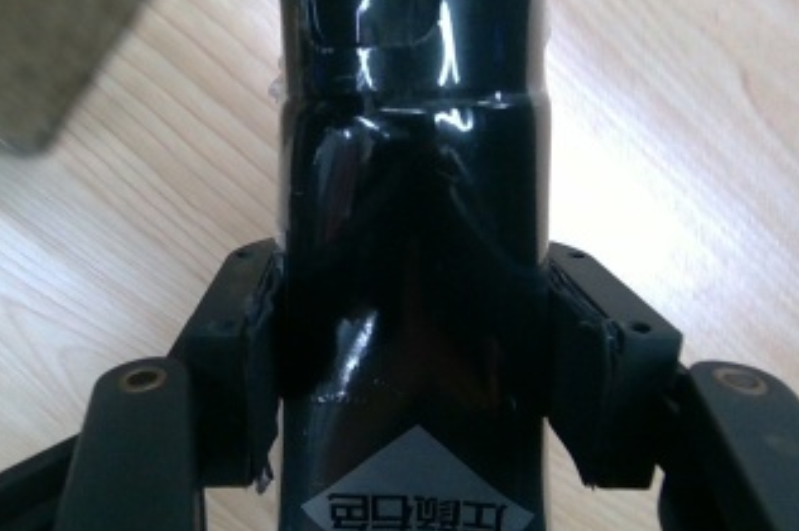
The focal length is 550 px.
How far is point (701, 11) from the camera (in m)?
0.185
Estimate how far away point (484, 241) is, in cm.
7.5
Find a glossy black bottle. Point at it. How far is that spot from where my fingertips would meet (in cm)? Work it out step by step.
Where the fingertips would meet: at (401, 281), depth ≈ 11.2 cm
Glossy black bottle: at (415, 115), depth ≈ 7.3 cm
Forward = object depth - fingertip depth = 7.3 - 11.2 = -3.9 cm
Right of the fingertips ≈ -0.1 cm
Down from the fingertips ≈ -2.4 cm
Straight-line distance = √(forward² + right² + down²) = √((-3.9)² + (-0.1)² + (-2.4)²) = 4.6 cm
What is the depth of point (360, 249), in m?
0.076
